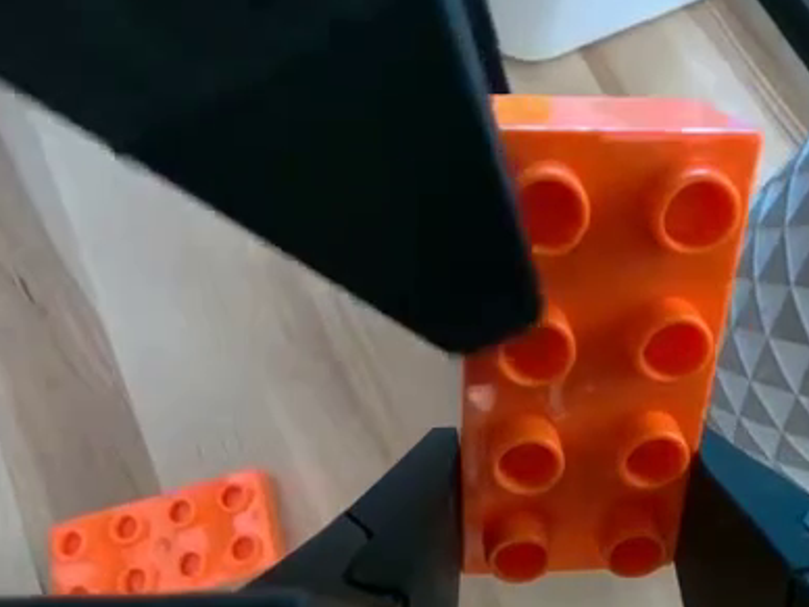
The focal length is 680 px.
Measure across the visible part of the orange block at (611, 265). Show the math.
Physical size: about 6.3 cm
Opposite edges: (577, 569), (630, 99)
Size in pixels = sqrt((630 - 577)^2 + (569 - 99)^2) = 473 px
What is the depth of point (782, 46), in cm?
32.0
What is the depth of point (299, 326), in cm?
25.3
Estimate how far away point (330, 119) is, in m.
0.046
